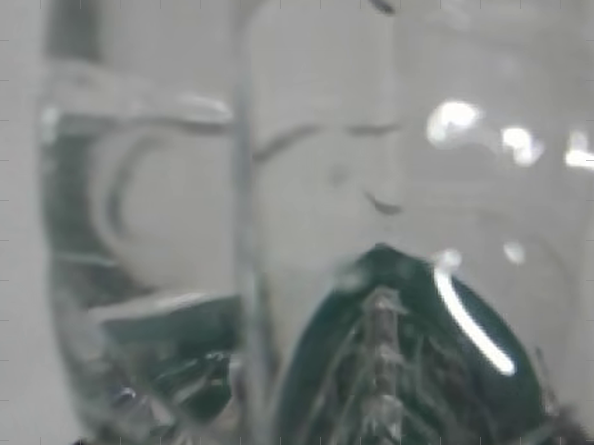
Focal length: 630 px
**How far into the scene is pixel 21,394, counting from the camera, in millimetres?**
~275 millimeters

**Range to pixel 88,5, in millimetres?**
~284 millimeters

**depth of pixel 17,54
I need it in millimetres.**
~263 millimeters

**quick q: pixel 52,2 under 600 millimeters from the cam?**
yes

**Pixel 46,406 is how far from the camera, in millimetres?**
~291 millimeters

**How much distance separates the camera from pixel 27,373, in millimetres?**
~278 millimeters

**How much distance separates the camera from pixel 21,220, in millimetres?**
~266 millimeters

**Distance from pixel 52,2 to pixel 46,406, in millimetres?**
~176 millimeters

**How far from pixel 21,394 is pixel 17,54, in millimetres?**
~141 millimeters

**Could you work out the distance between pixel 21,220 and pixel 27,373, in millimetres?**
~67 millimeters

